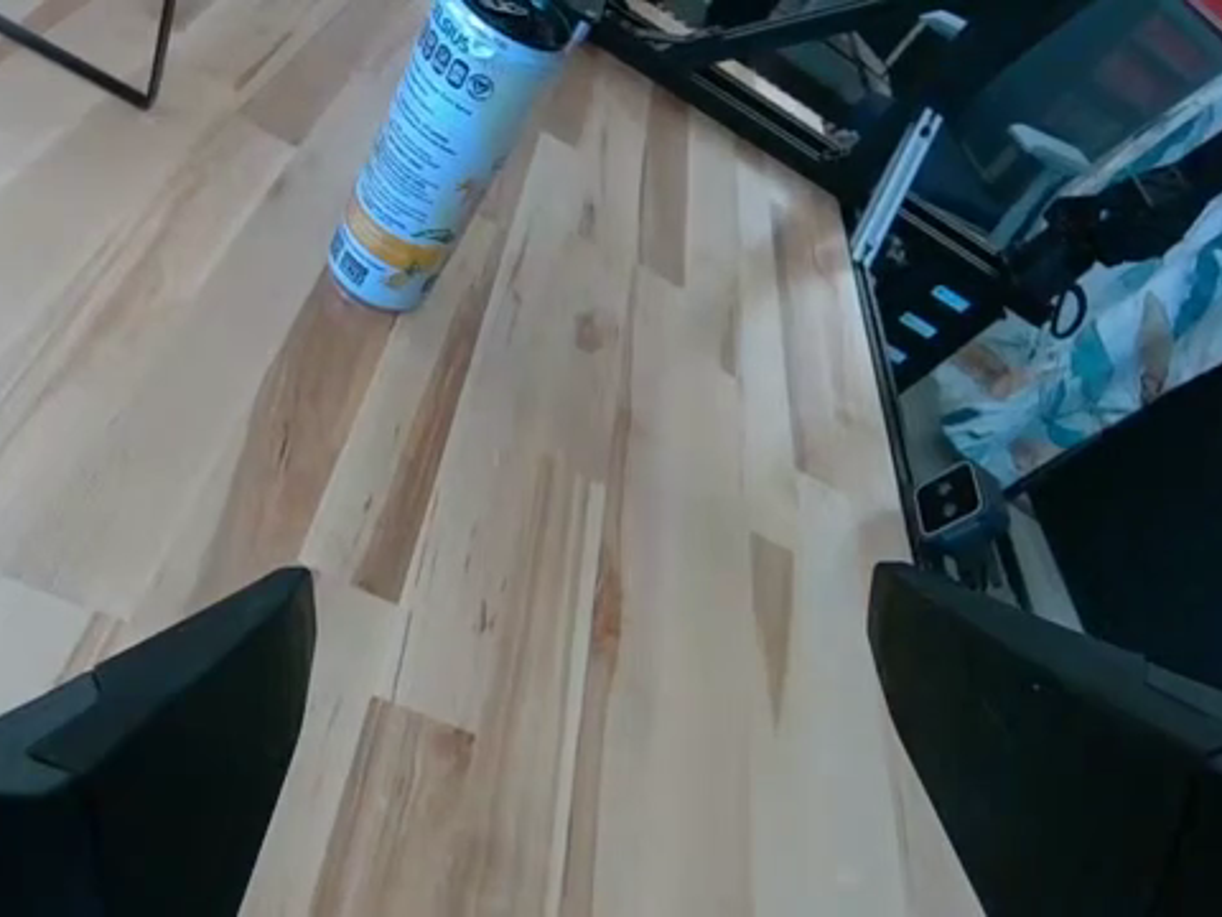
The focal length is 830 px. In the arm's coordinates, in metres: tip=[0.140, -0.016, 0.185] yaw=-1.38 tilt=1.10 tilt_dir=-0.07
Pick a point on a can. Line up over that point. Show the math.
Can: pixel (492, 42)
Spot straight below the gripper: (246, 912)
Gap right in the image ≈ 0.001 m
Gap up in the image ≈ 0.271 m
Image right, in the arm's axes = (cos(yaw), sin(yaw)) = (cos(-1.38), sin(-1.38)) = (0.190, -0.982)
Image up, in the arm's axes = (-sin(yaw), cos(yaw)) = (0.982, 0.190)
Move = gap right × image right + gap up × image up = 0.001 × (0.190, -0.982) + 0.271 × (0.982, 0.190) = (0.266, 0.051) m
Goal = tip + move = (0.140, -0.016) + (0.266, 0.051) = (0.406, 0.035) m
Distance to move = √(0.266² + 0.051²) = 0.271 m
Lined up before the move (within 0.02 m)? 0.271 ≥ 0.02, so no
